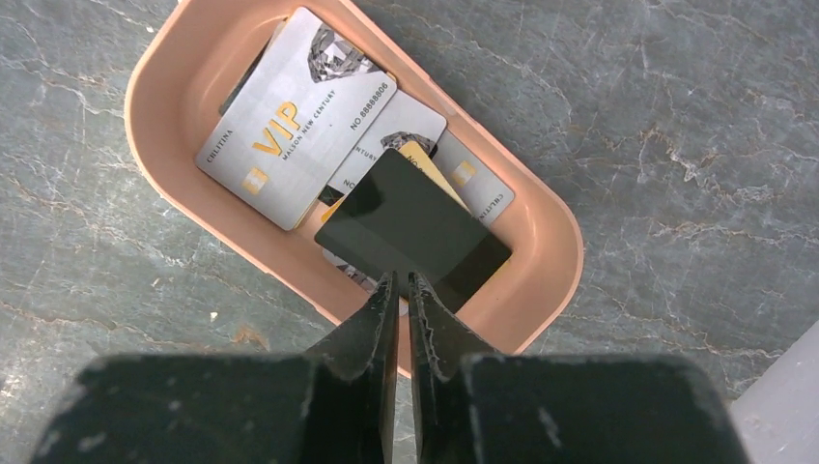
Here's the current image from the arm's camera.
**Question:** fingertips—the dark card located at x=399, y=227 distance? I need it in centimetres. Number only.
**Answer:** 5.3

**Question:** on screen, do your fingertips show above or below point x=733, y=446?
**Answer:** above

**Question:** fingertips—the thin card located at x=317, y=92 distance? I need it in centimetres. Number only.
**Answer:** 9.5

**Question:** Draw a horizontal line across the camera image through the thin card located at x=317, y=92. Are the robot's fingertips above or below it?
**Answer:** below

